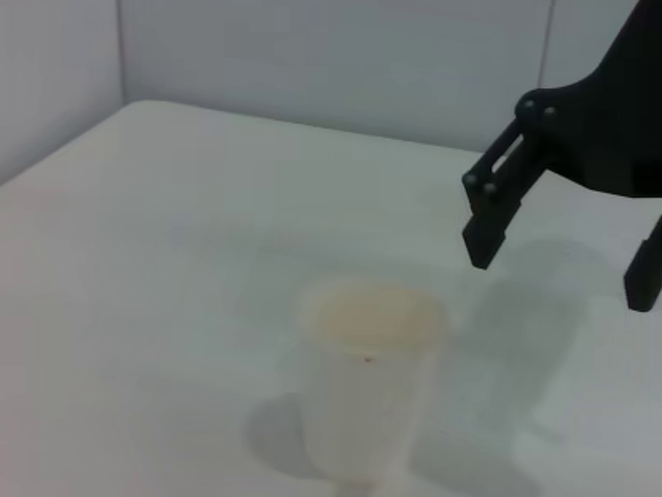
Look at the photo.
camera to point (177, 53) distance pls
Answer in cm. Use a full sentence.
Answer: In this image, the depth of point (177, 53) is roughly 91.1 cm.
What's the camera's distance to point (138, 184)? Answer in cm. Use a full sentence.
Answer: The estimated depth of point (138, 184) from the camera is 76.2 cm.
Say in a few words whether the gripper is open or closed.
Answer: It is open
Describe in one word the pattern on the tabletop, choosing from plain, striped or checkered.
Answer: Plain
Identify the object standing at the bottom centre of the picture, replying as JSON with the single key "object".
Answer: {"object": "cup"}
which is nearer, point (204, 217) or point (278, 31)
Use a full sentence.
Answer: Comparing how far point (204, 217) and point (278, 31) are from the camera, the nearer is point (204, 217).
Can you tell how far the paper cup at (365, 380) is from the camera? Answer in cm. Use a full sentence.
Answer: From where the picture was taken, the paper cup at (365, 380) is about 42.5 cm away.
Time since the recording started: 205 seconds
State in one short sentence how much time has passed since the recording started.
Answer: 205 seconds have passed since the recording started.
